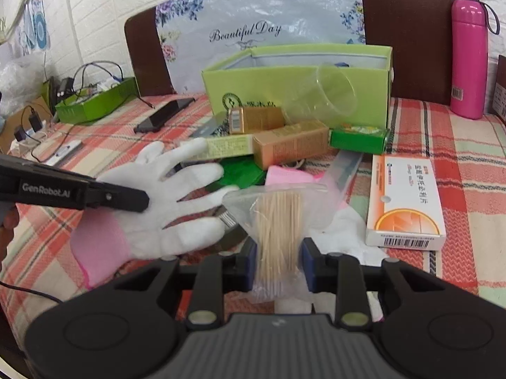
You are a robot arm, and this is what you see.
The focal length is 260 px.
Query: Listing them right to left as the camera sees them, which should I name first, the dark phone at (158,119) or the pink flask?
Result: the pink flask
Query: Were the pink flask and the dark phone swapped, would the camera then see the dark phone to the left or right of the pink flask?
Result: right
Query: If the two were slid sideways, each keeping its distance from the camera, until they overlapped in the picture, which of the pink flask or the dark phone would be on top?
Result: the pink flask
